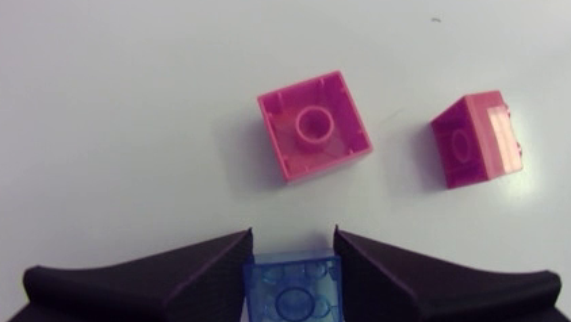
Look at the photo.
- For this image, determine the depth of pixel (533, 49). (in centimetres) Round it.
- The camera is 13 centimetres from pixel (533, 49).
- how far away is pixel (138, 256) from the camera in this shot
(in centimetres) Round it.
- About 12 centimetres.
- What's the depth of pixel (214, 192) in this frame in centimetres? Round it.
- Looks like 12 centimetres.
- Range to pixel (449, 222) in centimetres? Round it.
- Around 12 centimetres.
